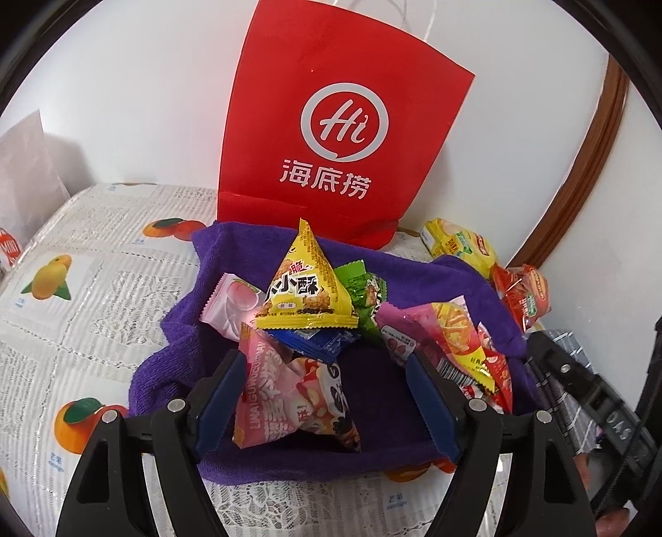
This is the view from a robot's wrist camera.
Between the spot at x=211, y=212 and the spot at x=499, y=196, what's closest to the camera?
Options: the spot at x=211, y=212 | the spot at x=499, y=196
the spot at x=211, y=212
Is the camera closer to the spot at x=139, y=293 than to the spot at x=293, y=483?
Options: No | Yes
No
Does the spot at x=177, y=336 appear closer to the camera than the spot at x=160, y=439 in this picture?
Options: No | Yes
No
I'd like the distance from the camera to the spot at x=261, y=475.
Options: 10.6 cm | 6.4 cm | 17.6 cm
10.6 cm
What is the Euclidean distance between the spot at x=499, y=196 and the spot at x=293, y=483?
Options: 36.3 cm | 57.1 cm
57.1 cm
